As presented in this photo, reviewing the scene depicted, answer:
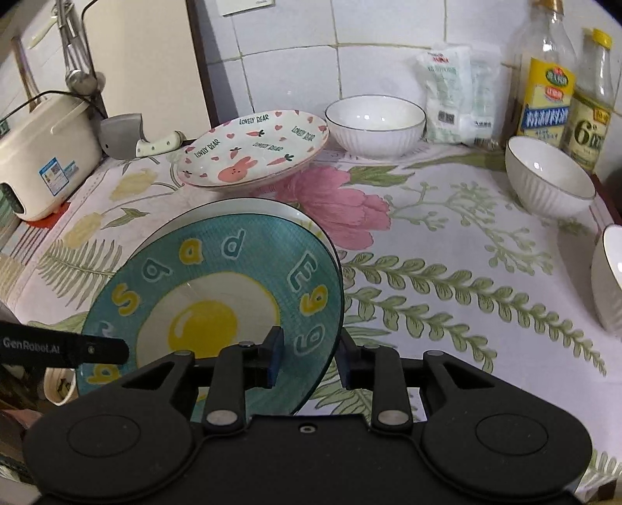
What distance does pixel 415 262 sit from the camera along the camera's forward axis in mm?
232

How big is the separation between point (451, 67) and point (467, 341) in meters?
0.325

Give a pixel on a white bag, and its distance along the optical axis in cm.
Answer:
(455, 93), 28.1 cm

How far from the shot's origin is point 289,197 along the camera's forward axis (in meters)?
0.306

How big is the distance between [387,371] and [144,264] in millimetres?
197

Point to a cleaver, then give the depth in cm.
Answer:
(128, 140), 45.0 cm

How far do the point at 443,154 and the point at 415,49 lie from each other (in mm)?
156

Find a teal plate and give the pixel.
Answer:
(202,323)

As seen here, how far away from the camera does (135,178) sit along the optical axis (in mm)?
406

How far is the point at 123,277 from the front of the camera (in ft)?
0.637

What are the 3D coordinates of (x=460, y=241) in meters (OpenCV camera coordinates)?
(0.141, -0.026, 0.239)

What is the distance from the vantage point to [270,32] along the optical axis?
314mm

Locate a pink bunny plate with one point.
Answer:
(253, 152)

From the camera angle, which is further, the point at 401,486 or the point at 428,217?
the point at 428,217

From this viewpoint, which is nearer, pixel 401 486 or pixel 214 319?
pixel 401 486

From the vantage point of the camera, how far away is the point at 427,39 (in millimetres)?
267

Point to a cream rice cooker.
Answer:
[43, 155]

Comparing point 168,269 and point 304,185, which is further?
point 304,185

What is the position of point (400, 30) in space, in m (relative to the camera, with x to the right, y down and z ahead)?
(0.125, -0.316, 0.270)

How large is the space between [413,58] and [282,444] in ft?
1.424

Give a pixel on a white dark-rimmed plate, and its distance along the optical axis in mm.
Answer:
(233, 210), 213 mm

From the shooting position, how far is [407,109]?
0.312m

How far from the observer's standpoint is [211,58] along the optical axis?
0.363m
